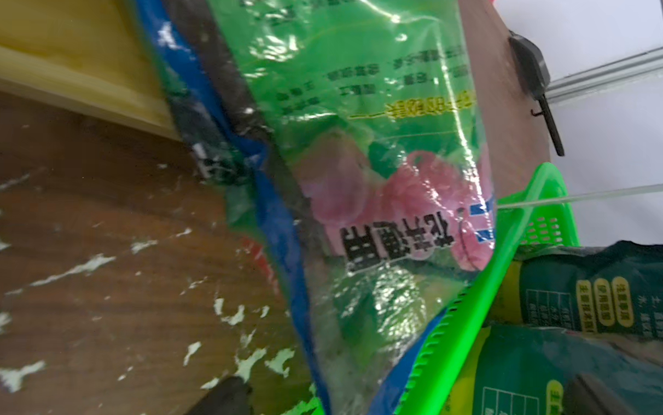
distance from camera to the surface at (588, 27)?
594 mm

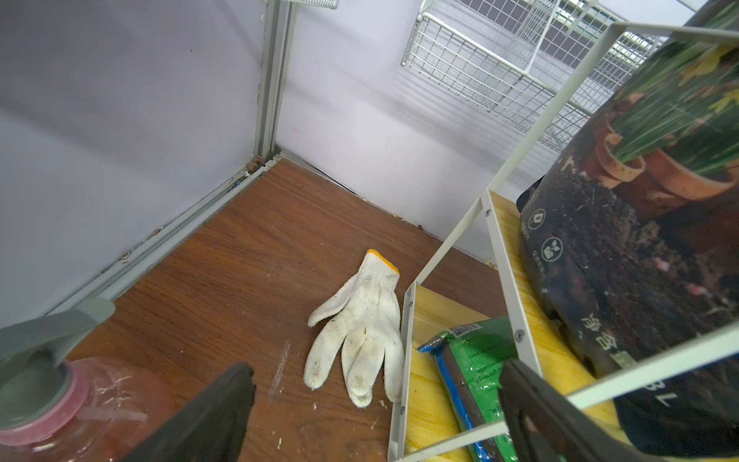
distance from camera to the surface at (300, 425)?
255 mm

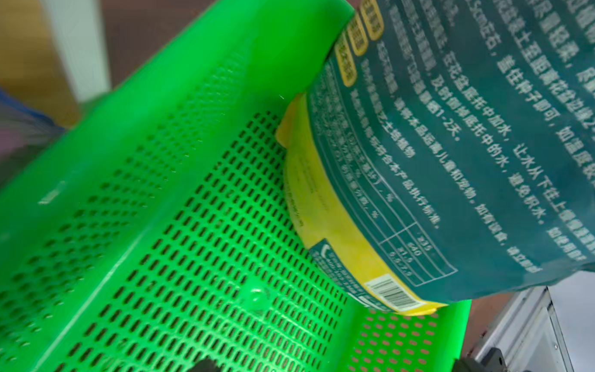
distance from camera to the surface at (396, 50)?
137 mm

